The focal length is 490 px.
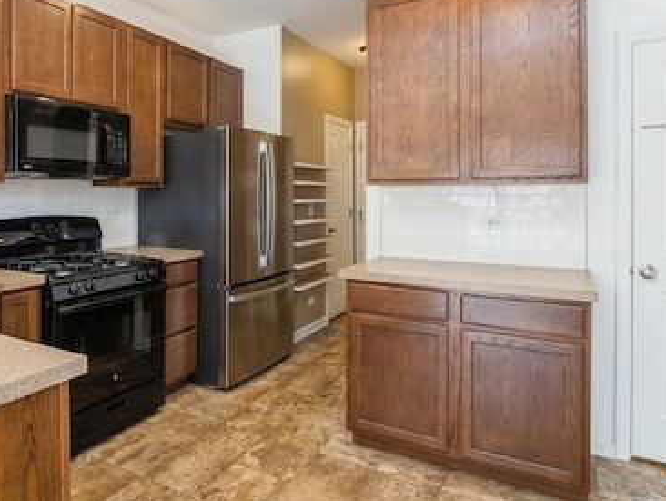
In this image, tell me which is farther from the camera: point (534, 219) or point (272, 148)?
point (272, 148)

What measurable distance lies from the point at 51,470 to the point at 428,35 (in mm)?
2435

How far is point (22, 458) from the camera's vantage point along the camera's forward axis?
101 cm

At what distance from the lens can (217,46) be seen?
4.12 metres

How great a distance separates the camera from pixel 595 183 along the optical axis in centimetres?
264

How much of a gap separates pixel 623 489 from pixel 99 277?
8.63ft

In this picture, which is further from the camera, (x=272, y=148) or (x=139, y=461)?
(x=272, y=148)

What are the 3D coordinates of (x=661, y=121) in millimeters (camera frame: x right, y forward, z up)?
(1558, 2500, 642)

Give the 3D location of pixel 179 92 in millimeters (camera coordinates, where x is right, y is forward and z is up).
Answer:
(-1125, 3367, 1154)

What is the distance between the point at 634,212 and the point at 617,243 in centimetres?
17

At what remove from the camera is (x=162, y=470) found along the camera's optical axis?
7.86 feet

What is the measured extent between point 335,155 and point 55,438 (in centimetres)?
421

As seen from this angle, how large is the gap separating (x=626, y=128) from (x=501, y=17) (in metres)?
0.83

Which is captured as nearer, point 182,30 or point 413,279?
point 413,279

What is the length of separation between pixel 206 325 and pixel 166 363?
0.36m

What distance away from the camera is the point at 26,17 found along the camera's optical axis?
2.32m

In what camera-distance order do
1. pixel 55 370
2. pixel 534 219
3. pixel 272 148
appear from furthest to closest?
1. pixel 272 148
2. pixel 534 219
3. pixel 55 370

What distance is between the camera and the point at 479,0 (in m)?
2.42

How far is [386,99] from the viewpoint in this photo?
8.68 ft

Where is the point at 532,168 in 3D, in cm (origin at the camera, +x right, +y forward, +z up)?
(93, 242, 41)

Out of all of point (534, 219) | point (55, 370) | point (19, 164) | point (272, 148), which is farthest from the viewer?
point (272, 148)

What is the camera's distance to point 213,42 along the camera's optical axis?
410 cm

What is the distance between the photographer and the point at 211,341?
3.33m
